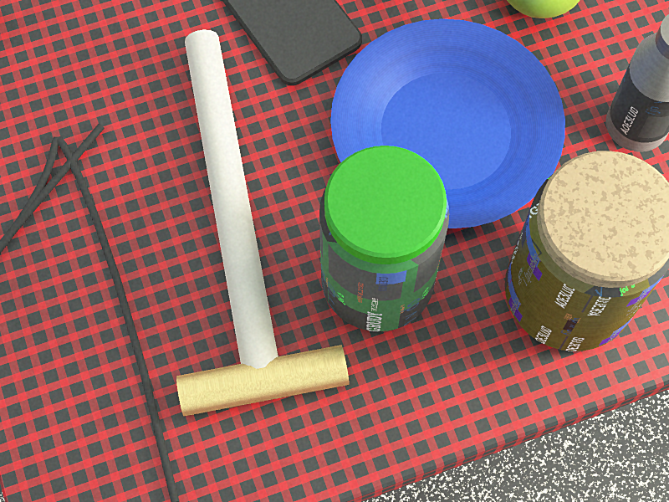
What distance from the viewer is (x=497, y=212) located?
0.831m

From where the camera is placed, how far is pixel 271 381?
78.1 centimetres

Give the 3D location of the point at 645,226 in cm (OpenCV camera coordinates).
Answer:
(18.0, -1.4, 70.0)

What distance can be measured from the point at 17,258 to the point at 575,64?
1.402ft

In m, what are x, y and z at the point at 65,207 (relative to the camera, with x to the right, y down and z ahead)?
(-0.190, -0.031, 0.853)

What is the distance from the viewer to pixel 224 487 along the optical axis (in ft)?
2.564

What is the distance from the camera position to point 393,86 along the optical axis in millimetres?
881

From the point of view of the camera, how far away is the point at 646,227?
2.297ft

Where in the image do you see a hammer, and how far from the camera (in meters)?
(242, 265), 0.810 meters

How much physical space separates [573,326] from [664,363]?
9.1 centimetres

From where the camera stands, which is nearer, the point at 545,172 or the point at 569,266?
the point at 569,266

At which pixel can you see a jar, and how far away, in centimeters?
(589, 250), 69.5 centimeters

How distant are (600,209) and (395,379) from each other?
0.190m

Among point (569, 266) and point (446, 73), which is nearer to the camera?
point (569, 266)

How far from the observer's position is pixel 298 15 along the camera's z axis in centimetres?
90.0

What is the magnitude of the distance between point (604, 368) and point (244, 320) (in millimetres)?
243

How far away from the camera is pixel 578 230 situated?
69.9 cm

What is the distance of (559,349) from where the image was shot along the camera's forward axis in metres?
0.809
